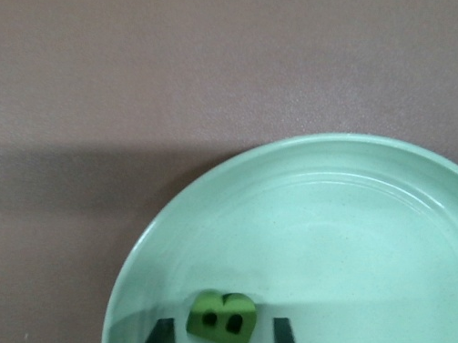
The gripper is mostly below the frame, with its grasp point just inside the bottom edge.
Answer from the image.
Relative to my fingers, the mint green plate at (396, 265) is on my right.
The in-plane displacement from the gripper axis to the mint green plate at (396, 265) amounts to 8.4cm to the right and 3.1cm up.
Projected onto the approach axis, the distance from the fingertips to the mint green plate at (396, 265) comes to 1.0cm.
